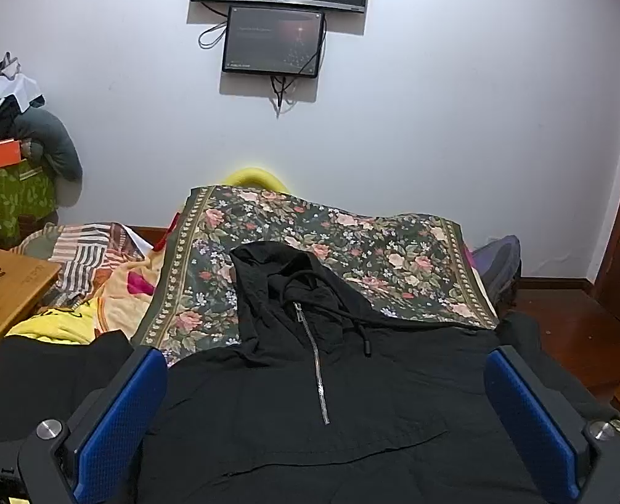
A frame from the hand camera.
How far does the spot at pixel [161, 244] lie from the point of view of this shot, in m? 0.885 m.
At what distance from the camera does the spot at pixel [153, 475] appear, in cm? 32.5 cm.
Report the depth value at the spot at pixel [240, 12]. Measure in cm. 130.2 cm.
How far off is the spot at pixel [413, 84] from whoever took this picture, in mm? 1534 mm.
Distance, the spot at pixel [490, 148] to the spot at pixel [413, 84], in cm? 51.0 cm.
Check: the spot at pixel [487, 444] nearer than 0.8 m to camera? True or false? True.
